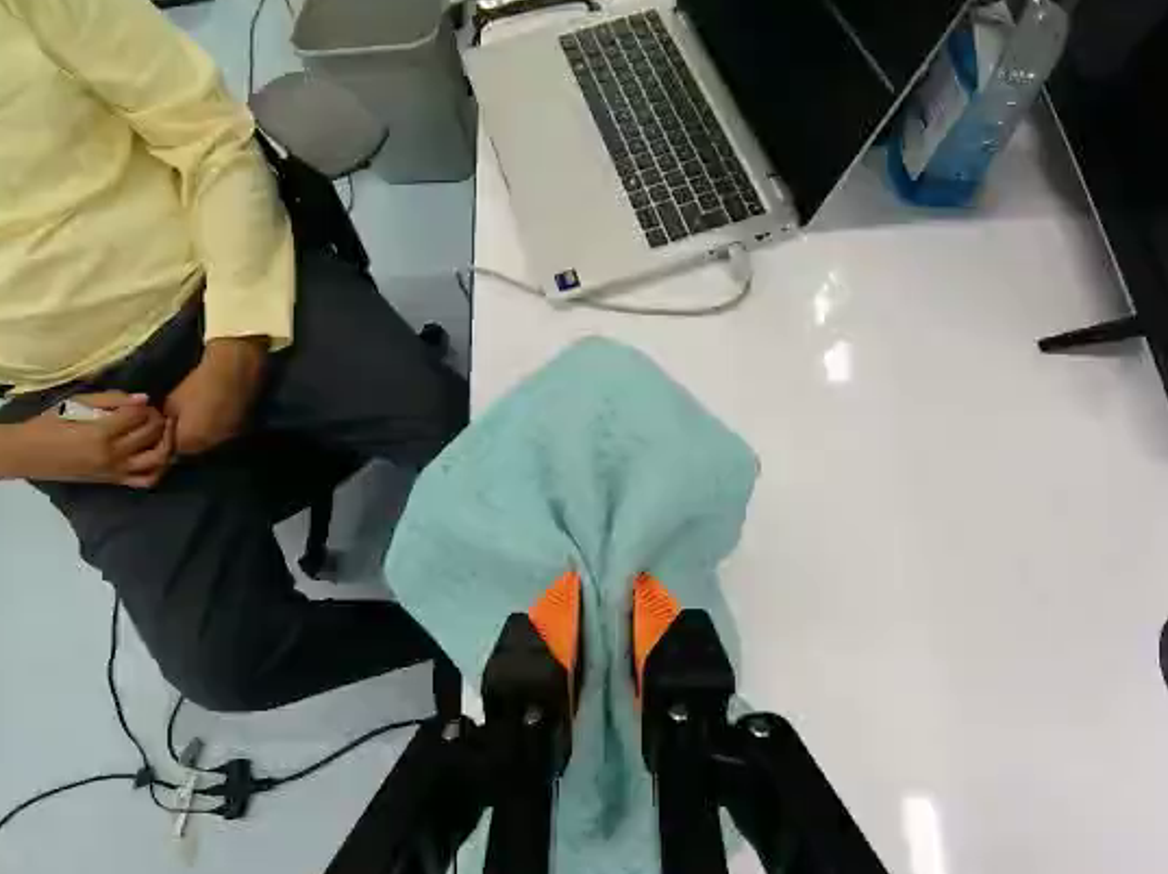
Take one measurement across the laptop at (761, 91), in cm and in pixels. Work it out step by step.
Real size ≈ 33.6 cm
Edges: (504, 176), (948, 30)
Size in pixels = √((948 − 504)² + (176 − 30)²) = 467 px
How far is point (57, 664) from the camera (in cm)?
115.9
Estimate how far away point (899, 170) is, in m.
0.439
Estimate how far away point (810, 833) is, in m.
0.098
